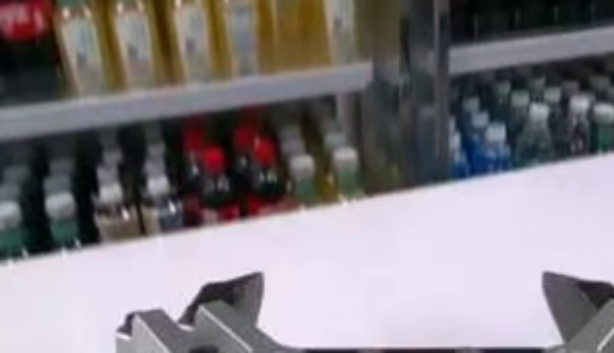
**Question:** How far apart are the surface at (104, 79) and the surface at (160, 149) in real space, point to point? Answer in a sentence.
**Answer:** Taking depth into account, the surface at (104, 79) and the surface at (160, 149) are 20.7 centimetres apart.

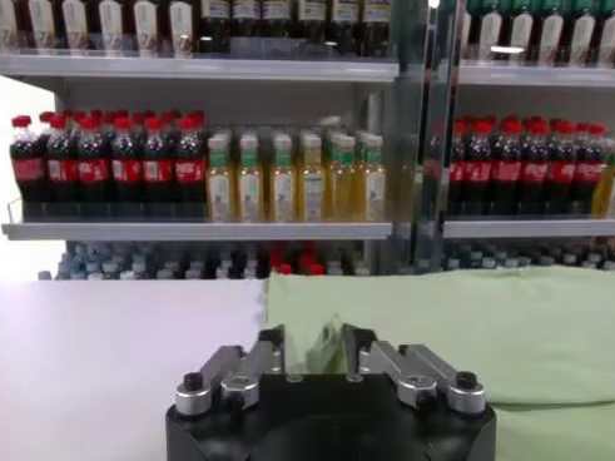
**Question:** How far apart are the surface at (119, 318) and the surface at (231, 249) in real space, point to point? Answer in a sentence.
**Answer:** Taking depth into account, the surface at (119, 318) and the surface at (231, 249) are 86.1 centimetres apart.

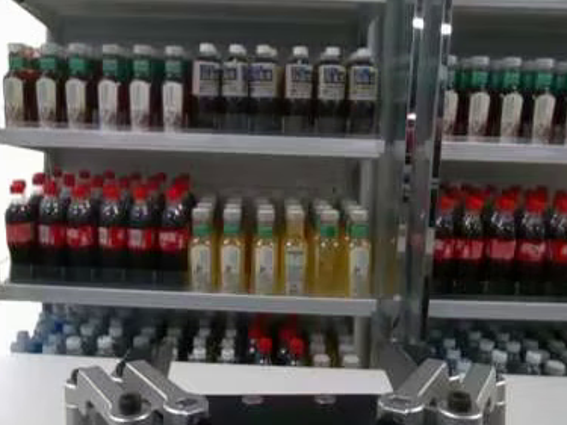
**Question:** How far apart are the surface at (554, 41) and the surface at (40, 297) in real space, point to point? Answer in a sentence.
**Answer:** Taking depth into account, the surface at (554, 41) and the surface at (40, 297) are 151.1 centimetres apart.

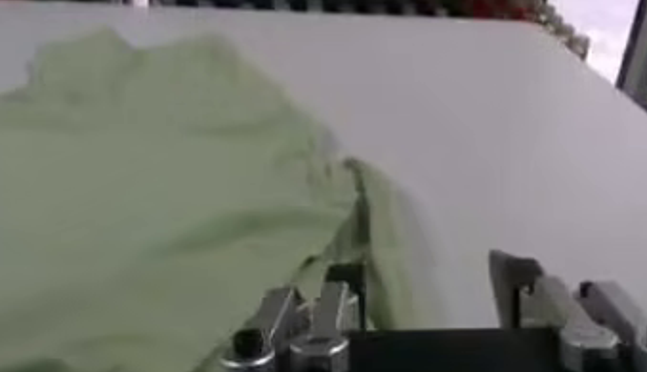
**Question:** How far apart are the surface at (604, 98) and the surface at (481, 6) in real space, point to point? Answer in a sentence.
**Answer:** Taking depth into account, the surface at (604, 98) and the surface at (481, 6) are 86.8 centimetres apart.

